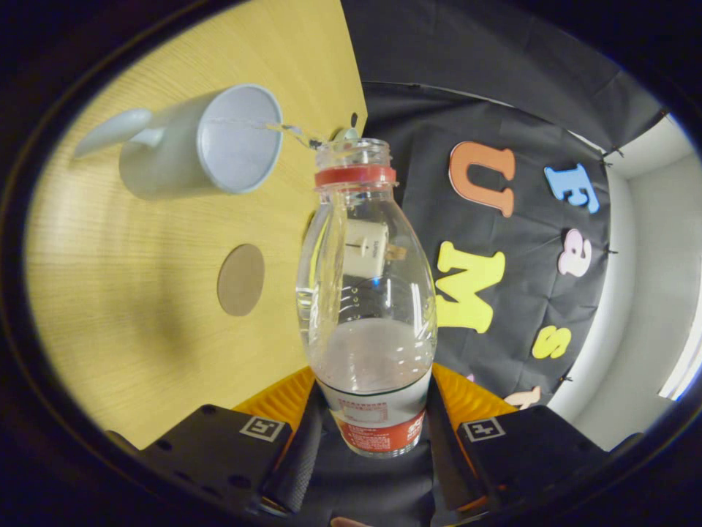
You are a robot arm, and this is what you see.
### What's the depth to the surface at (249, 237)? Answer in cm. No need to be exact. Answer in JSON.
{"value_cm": 34}

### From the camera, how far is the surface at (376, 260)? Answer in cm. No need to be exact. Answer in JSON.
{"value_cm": 9}

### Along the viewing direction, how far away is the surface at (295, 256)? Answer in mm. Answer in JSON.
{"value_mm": 514}

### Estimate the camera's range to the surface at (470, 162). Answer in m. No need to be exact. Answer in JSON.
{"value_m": 0.77}

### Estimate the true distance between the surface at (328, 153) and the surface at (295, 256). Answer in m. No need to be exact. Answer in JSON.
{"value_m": 0.44}

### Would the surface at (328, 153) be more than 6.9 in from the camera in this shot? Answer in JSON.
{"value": false}

